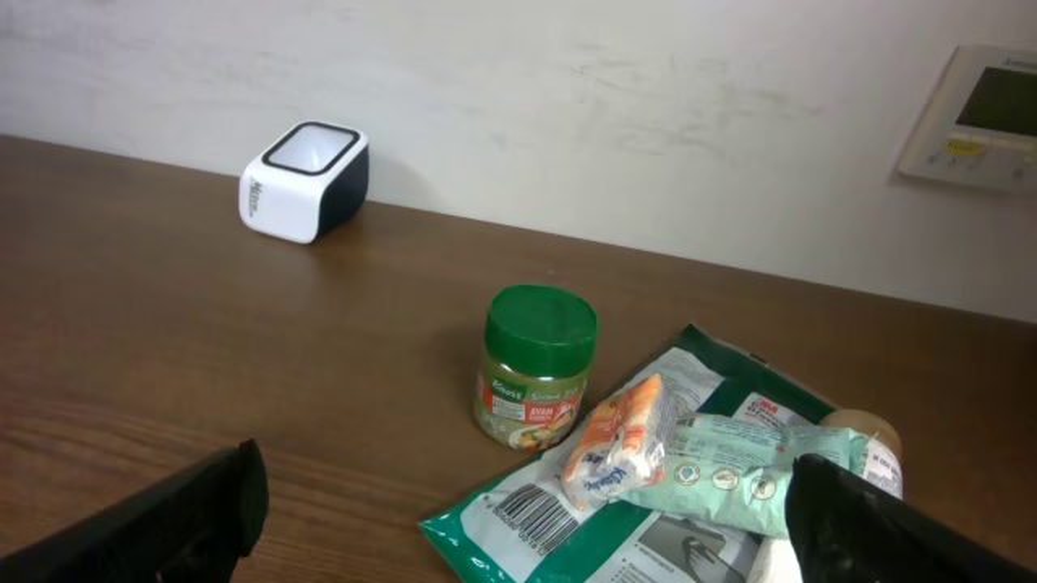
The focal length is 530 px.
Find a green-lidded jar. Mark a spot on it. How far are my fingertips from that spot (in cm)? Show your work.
Where the fingertips would meet: at (512, 482), depth ≈ 9.5 cm
Green-lidded jar: at (541, 321), depth ≈ 29.8 cm
Ahead = object depth − fingertip depth = 29.8 − 9.5 = 20.3 cm
Right of the fingertips ≈ 1.6 cm
Down from the fingertips ≈ -1.7 cm
Straight-line distance = √(ahead² + right² + down²) = √(20.3² + 1.6² + (-1.7)²) = 20.4 cm
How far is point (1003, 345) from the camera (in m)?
0.535
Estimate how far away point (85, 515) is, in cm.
25.0
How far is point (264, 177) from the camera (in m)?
0.497
